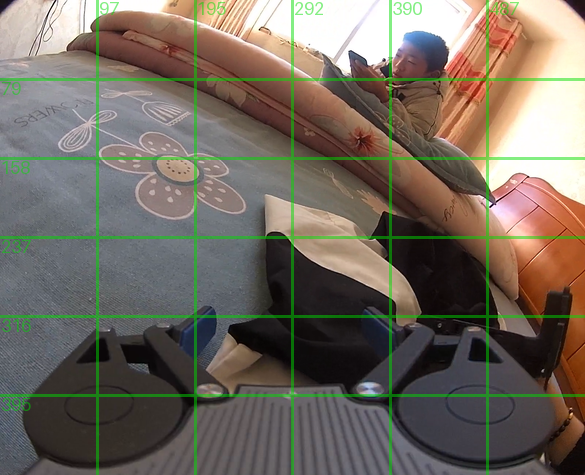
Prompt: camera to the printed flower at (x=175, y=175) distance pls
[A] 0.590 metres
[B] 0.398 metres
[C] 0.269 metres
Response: [C]

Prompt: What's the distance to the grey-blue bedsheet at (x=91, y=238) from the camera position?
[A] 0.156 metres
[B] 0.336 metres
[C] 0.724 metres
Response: [A]

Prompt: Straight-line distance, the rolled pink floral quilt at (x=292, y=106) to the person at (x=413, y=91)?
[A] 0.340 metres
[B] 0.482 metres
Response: [B]

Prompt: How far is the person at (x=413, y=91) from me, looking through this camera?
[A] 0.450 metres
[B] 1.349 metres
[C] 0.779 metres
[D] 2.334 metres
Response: [C]

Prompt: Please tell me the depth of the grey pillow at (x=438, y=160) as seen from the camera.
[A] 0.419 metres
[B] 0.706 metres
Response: [B]

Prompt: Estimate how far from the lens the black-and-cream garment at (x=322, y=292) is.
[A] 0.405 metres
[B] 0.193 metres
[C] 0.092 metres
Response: [B]

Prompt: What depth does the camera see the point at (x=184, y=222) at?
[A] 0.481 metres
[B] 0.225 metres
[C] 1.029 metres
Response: [B]

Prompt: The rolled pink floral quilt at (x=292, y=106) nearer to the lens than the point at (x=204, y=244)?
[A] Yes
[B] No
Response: [B]

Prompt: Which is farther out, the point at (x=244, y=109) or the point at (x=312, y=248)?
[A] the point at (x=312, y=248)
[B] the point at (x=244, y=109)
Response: [B]

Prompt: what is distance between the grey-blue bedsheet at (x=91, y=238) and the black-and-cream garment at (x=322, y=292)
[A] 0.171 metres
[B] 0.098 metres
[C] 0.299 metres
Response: [A]

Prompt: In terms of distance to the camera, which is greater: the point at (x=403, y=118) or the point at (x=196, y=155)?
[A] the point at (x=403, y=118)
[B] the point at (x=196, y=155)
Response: [A]

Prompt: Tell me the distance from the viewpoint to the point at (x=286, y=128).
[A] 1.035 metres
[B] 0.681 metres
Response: [B]

